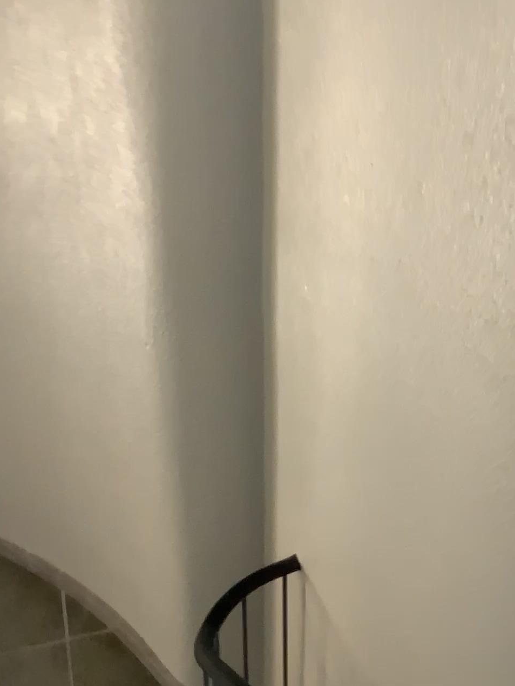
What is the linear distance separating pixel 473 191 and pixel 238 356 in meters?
1.39

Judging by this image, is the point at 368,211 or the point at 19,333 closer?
the point at 368,211

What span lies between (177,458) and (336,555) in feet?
2.49

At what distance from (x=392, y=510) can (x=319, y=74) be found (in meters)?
0.92

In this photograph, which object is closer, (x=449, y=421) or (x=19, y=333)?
(x=449, y=421)

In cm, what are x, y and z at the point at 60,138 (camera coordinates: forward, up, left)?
(267, 63, 60)

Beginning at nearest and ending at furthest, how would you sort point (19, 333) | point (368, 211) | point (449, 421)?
point (449, 421) → point (368, 211) → point (19, 333)

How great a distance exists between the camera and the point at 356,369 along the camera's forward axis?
1823 mm

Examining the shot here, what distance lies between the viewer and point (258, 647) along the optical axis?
109 inches

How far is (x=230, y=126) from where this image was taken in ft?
7.44

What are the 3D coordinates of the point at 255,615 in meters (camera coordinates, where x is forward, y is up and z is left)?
(2.72, -0.86, 0.01)

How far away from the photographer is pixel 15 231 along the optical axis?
10.1 ft

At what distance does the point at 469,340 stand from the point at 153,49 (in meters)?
1.29

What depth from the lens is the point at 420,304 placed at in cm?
147

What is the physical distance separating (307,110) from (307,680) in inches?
62.9

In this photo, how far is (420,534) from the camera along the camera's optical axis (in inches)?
62.2

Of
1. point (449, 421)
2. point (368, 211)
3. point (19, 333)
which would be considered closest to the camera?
point (449, 421)

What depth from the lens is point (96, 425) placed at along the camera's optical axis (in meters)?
3.08

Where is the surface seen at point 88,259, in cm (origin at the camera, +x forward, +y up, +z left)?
(277, 26, 54)

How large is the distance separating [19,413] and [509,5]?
9.19 feet

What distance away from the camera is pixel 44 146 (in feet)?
9.07

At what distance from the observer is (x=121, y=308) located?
2705mm

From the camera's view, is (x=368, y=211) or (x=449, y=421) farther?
(x=368, y=211)
